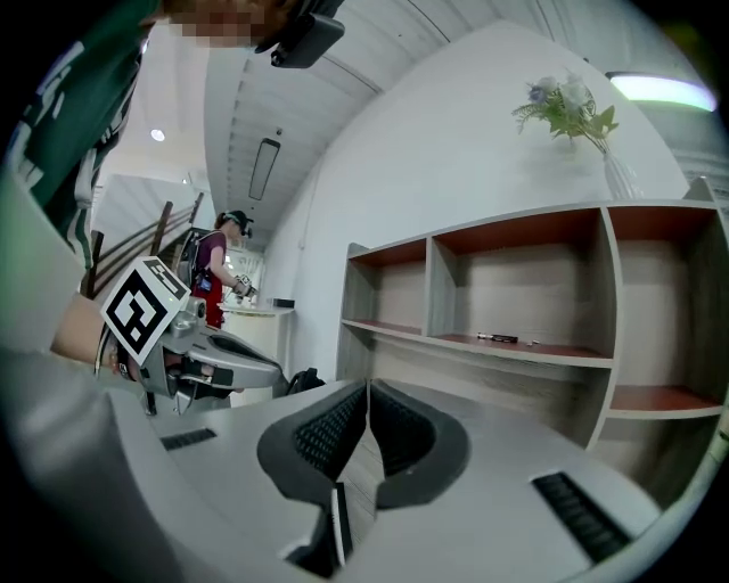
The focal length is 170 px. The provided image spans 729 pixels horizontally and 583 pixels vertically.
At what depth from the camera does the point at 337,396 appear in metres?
0.079

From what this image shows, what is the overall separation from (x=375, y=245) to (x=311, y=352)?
80.3 centimetres

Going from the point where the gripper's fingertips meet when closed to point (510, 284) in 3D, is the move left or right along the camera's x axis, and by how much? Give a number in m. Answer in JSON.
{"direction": "right", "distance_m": 0.317}

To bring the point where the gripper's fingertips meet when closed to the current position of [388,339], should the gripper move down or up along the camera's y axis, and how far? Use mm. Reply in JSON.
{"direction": "down", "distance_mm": 104}

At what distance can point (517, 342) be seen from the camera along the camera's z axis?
0.277m

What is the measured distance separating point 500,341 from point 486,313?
0.233ft

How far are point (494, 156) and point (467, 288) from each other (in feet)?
1.307

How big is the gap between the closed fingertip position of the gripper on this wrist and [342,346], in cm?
49.4

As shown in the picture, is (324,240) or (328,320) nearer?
(328,320)

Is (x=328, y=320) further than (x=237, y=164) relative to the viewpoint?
No

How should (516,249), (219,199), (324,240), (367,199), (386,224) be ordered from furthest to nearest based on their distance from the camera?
(219,199), (324,240), (367,199), (386,224), (516,249)

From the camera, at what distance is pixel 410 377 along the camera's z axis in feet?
1.532

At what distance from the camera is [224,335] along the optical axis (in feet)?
0.594

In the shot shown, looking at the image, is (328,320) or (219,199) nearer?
(328,320)

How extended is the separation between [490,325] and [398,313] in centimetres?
28.0

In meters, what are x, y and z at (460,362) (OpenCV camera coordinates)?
(0.221, 0.167, 0.364)

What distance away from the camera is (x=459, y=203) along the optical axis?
43.3cm

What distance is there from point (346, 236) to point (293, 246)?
3.854ft

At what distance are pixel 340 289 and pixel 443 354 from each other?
0.608m

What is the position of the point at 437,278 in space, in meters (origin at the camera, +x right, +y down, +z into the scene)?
(0.150, -0.030, 0.354)

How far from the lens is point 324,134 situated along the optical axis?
1.463 m

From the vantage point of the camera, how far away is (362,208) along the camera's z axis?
32.32 inches

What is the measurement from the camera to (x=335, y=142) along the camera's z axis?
4.676 ft

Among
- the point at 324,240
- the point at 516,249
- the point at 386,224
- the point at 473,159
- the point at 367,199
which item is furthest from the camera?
the point at 324,240

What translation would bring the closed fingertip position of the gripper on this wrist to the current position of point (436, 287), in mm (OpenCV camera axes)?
(154, -64, 245)

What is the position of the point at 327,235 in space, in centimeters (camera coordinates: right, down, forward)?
(-27.0, -38.6, 110.9)

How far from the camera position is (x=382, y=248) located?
18.22 inches
